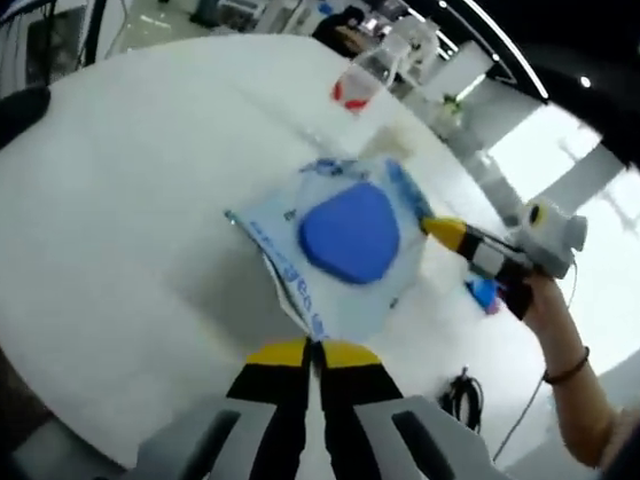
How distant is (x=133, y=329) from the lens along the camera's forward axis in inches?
4.02

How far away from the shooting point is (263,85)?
1.025ft

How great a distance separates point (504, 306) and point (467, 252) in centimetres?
45.0

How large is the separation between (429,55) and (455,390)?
109.72 inches

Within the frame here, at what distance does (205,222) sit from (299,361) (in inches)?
4.83

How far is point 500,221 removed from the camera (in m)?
1.038

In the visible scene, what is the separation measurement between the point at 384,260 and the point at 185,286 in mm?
152

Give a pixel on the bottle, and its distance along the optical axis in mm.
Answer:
(365, 76), 226 mm

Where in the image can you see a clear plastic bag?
(361, 306)

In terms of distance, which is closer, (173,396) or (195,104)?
(173,396)

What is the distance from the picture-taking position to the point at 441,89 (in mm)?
3947

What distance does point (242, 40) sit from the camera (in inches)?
15.22

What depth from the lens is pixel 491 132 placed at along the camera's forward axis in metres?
3.377

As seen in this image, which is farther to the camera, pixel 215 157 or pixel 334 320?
pixel 215 157

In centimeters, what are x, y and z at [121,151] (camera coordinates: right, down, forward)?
(-16.3, -7.2, 14.0)

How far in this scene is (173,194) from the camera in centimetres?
15.7

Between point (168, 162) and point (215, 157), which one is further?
point (215, 157)

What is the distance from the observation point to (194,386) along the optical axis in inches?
4.23

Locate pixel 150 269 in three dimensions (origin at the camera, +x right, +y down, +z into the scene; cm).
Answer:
(-10.5, 1.9, 12.5)

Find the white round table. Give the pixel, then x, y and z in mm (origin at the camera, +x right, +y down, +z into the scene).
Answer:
[108,266], at (-130, 17, 107)

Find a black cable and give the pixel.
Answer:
[462,398]
